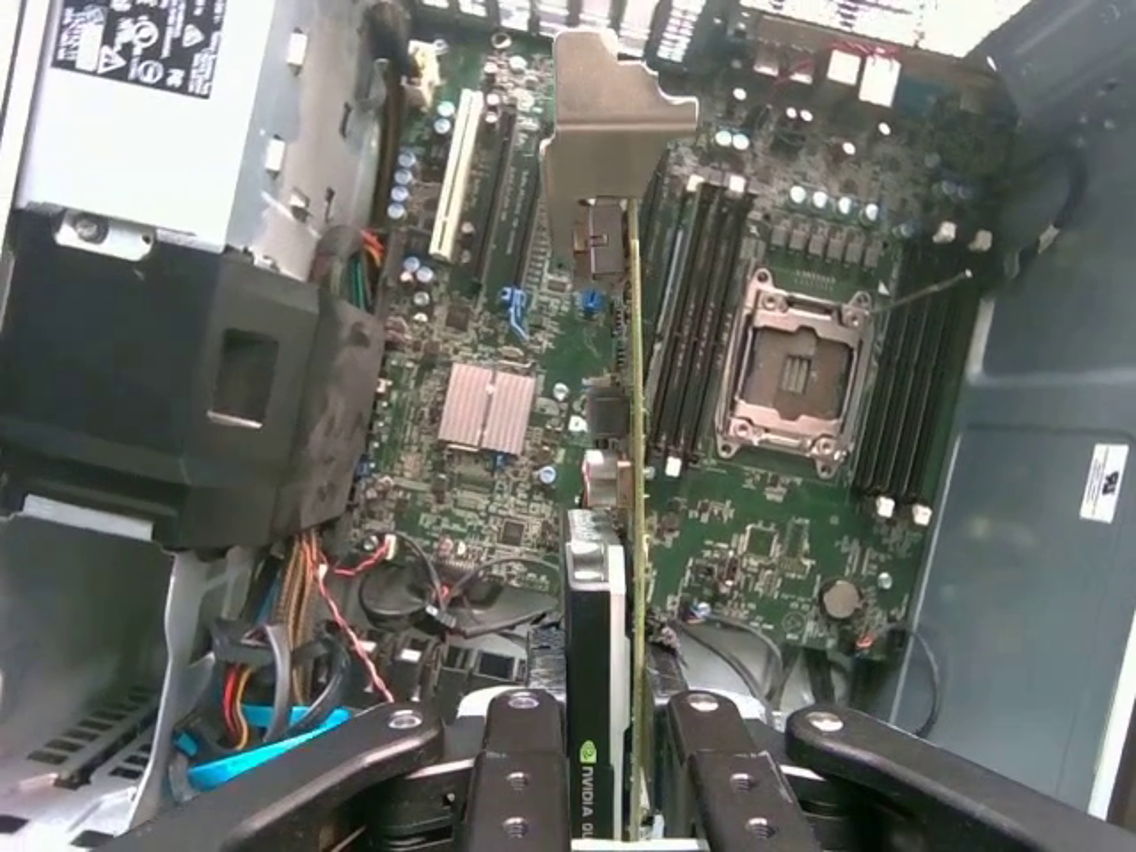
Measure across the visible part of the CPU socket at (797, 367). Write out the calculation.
Actual span ≈ 8.3 cm
Opposite edges: (779, 449), (813, 298)
Apparent span = sqrt((813 - 779)^2 + (449 - 298)^2) = 155 px
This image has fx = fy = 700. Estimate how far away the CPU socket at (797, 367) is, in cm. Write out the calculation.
Depth = focal length * actual span / apparent span = 700 * 8.3 / 155 = 37.5 cm
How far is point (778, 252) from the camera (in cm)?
37.3
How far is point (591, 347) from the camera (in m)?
0.373
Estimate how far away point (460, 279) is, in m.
0.370
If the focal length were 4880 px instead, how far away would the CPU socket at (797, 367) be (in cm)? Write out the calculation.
Depth = focal length * actual span / apparent span = 4880 * 8.3 / 155 = 261.3 cm
